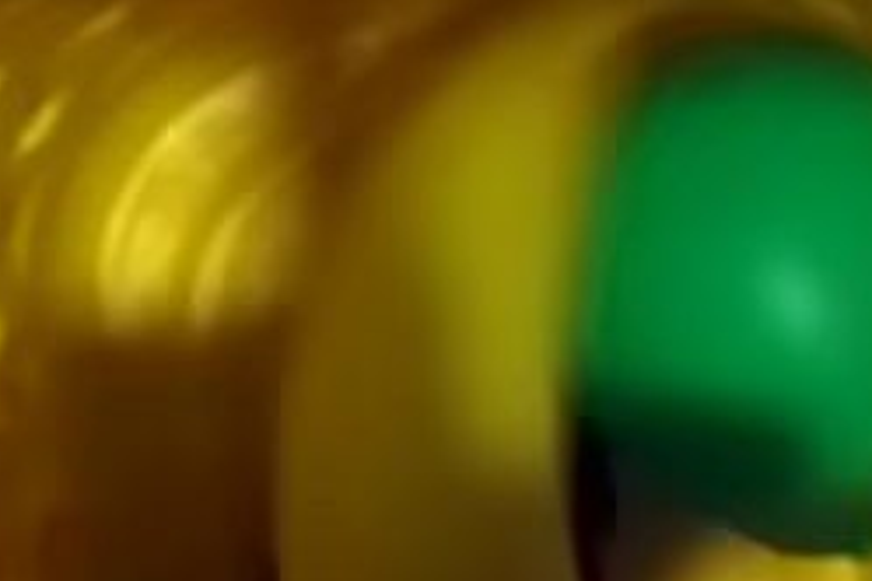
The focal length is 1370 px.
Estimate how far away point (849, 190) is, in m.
0.163
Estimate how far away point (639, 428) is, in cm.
17.4
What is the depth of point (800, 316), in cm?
16.4
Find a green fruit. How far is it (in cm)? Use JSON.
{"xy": [786, 302], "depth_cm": 16.3}
